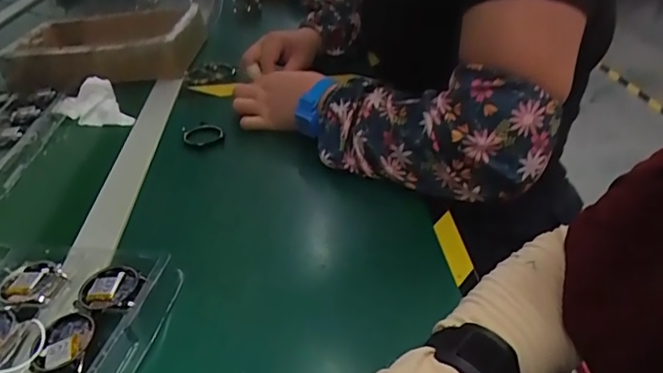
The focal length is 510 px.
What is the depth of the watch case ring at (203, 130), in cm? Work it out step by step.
Edge pixels: (182, 139), (223, 131)
True size ≈ 4.9 cm
Size in pixels = sqrt((223 - 182)^2 + (139 - 131)^2) = 42 px
Distance = focal length * true size / size in pixels = 510 * 4.9 / 42 = 59.5 cm
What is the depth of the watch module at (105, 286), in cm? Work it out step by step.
Edge pixels: (74, 305), (145, 278)
True size ≈ 5.9 cm
Size in pixels = sqrt((145 - 74)^2 + (305 - 278)^2) = 76 px
Distance = focal length * true size / size in pixels = 510 * 5.9 / 76 = 39.6 cm
